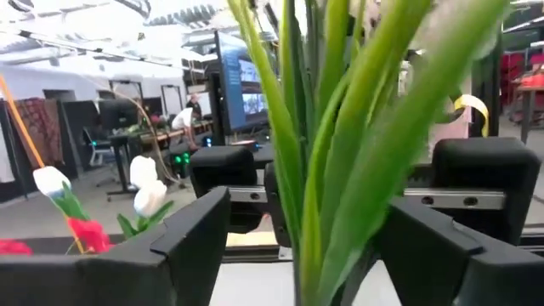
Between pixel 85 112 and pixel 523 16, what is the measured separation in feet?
24.62

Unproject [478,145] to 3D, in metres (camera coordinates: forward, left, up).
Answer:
(0.132, -0.099, 0.005)

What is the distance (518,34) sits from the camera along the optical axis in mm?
4555

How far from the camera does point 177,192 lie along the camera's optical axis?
13.835 feet

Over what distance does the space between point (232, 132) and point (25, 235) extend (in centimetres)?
352.0

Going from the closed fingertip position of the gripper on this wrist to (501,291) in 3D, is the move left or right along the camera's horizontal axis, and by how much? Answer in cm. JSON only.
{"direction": "right", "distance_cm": 3.2}

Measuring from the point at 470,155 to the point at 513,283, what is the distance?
9.8 cm

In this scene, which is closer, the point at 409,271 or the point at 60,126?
the point at 409,271

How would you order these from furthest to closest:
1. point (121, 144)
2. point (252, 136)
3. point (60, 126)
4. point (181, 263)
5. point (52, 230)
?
point (60, 126)
point (121, 144)
point (52, 230)
point (252, 136)
point (181, 263)

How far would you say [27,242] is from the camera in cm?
302.3

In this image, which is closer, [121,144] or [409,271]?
[409,271]

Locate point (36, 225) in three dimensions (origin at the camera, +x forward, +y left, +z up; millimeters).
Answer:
(3440, 2999, -884)

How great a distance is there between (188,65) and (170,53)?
0.35 m

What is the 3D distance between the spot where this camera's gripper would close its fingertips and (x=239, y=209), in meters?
0.08

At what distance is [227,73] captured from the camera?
1.18m

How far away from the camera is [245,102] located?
133.1 cm

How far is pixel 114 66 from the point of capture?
4729 millimetres

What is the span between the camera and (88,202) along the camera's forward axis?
423.7 cm

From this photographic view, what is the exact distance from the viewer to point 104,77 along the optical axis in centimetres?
473.8

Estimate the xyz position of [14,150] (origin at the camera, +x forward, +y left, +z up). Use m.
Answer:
(4.202, 4.002, 0.075)

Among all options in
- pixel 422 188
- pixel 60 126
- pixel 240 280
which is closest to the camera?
pixel 422 188

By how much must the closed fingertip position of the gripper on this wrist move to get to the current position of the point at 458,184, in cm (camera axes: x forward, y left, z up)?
(3.1, -8.5, 0.4)

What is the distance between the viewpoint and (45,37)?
4.28 m

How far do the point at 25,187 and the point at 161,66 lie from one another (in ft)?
9.62

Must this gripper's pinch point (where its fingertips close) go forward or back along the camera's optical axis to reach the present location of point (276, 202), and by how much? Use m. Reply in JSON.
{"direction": "forward", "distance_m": 0.044}

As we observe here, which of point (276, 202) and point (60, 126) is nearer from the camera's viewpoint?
point (276, 202)

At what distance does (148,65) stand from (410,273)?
5.56 metres
